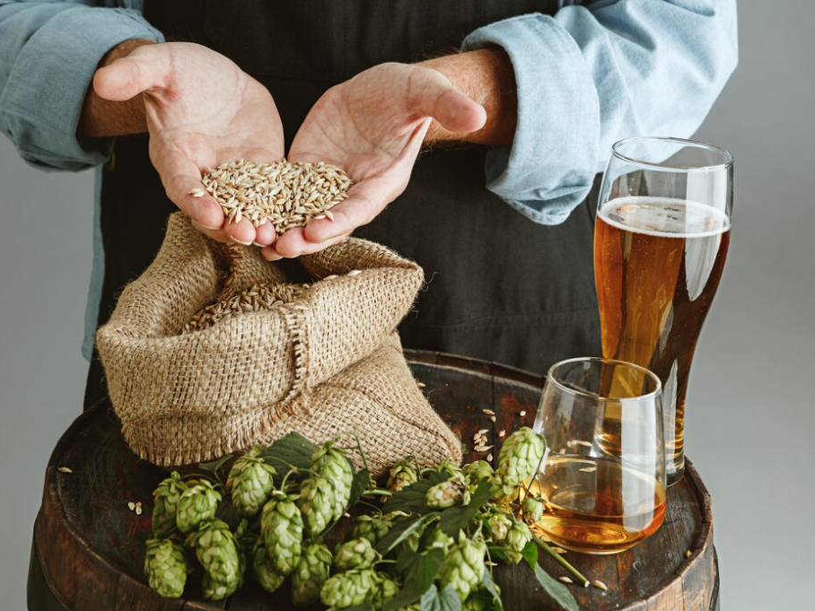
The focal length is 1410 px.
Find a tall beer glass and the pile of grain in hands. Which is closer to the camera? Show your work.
Tall beer glass: pixel (661, 263), depth ~ 87.7 cm
Pile of grain in hands: pixel (277, 191), depth ~ 99.8 cm
Depths: 87.7 < 99.8
Answer: tall beer glass
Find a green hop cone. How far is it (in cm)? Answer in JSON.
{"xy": [282, 533], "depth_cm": 75.5}
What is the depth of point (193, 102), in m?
1.040
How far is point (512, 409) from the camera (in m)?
0.968
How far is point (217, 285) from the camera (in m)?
0.978
